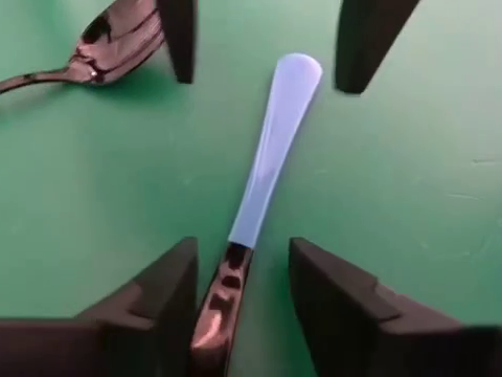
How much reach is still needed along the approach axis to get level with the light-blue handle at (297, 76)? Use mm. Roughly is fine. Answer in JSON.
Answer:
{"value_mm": 66}
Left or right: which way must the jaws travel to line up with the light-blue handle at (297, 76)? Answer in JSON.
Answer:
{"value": "right"}
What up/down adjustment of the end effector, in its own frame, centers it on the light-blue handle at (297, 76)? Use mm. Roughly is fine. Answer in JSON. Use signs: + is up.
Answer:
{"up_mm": 50}
